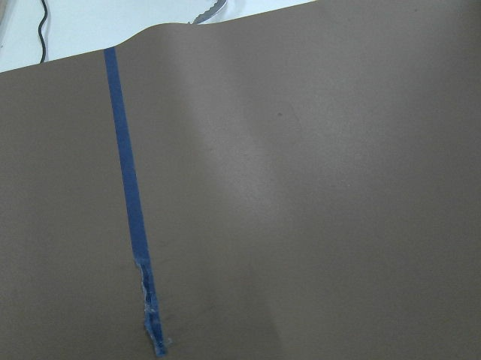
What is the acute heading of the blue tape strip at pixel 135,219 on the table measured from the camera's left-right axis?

74 deg.

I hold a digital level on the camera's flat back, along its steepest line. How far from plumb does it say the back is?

63 deg.

